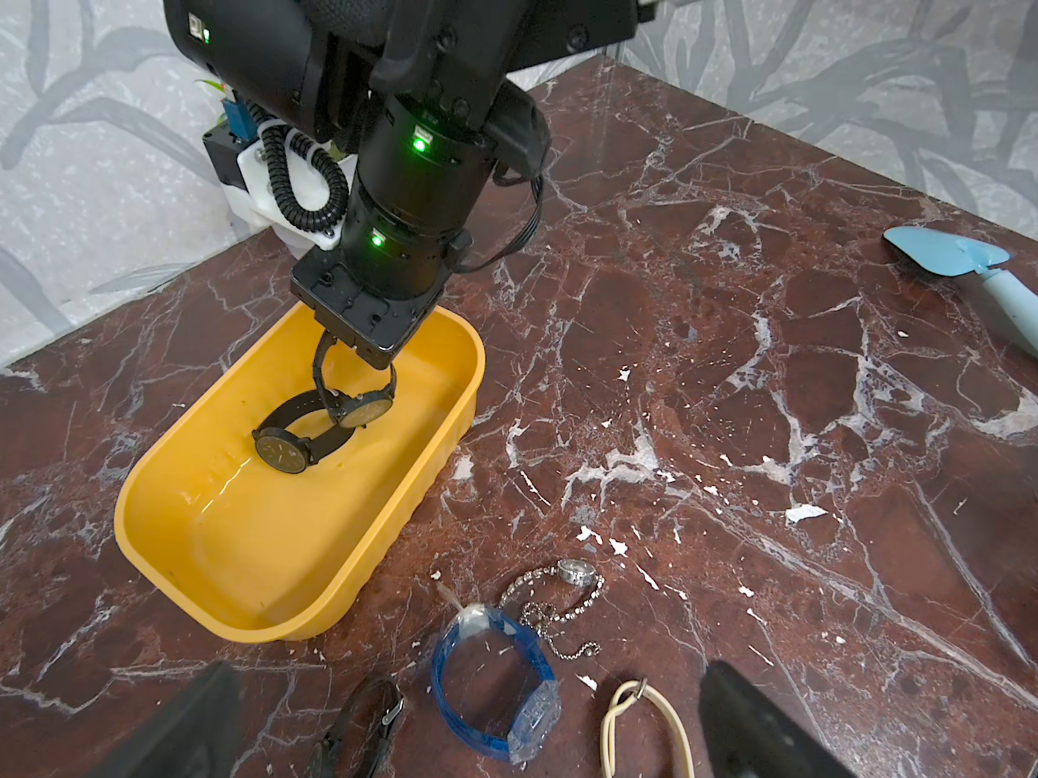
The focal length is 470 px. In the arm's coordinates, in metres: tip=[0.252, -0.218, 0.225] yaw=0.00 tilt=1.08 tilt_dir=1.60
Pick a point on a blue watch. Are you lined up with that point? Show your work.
Blue watch: pixel (493, 688)
Spot straight below the gripper: (493, 740)
Error right in the picture ≈ 0.000 m
Error up in the picture ≈ 0.026 m
Picture right, in the arm's axes = (cos(yaw), sin(yaw)) = (cos(0.00), sin(0.00)) = (1.000, 0.000)
Picture up, in the arm's axes = (-sin(yaw), cos(yaw)) = (0.000, 1.000)
Move = error right · picture right + error up · picture up = 0.000 · (1.000, 0.000) + 0.026 · (0.000, 1.000) = (0.000, 0.026) m
New position = tip + move = (0.252, -0.218) + (0.000, 0.026) = (0.252, -0.192) m
Distance to move = √(0.000² + 0.026²) = 0.026 m
Lined up (within 0.02 m)? 0.026 ≥ 0.02, so no
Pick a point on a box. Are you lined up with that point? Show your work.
Box: pixel (285, 555)
Spot straight below the gripper: (493, 740)
Error right in the picture ≈ -0.144 m
Error up in the picture ≈ 0.105 m
Picture right, in the arm's axes = (cos(yaw), sin(yaw)) = (cos(0.00), sin(0.00)) = (1.000, 0.000)
Picture up, in the arm's axes = (-sin(yaw), cos(yaw)) = (0.000, 1.000)
Move = error right · picture right + error up · picture up = -0.144 · (1.000, 0.000) + 0.105 · (0.000, 1.000) = (-0.144, 0.105) m
New position = tip + move = (0.252, -0.218) + (-0.144, 0.105) = (0.108, -0.113) m
Distance to move = √((-0.144)² + 0.105²) = 0.178 m
Lined up (within 0.02 m)? 0.178 ≥ 0.02, so no
